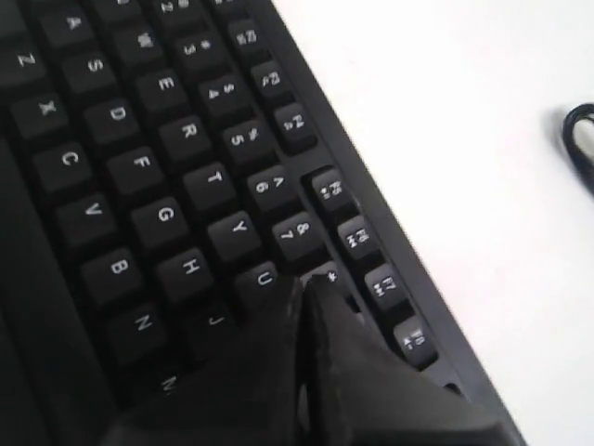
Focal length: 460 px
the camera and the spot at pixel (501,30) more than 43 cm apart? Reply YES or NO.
NO.
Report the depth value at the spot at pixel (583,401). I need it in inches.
Around 7.5 in.
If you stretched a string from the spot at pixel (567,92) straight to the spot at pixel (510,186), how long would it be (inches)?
Around 2.9 in.
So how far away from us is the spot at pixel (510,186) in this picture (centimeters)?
Around 21.4 cm.
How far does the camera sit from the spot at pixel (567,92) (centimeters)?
Around 24.4 cm.
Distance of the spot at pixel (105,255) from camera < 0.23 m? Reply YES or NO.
YES.
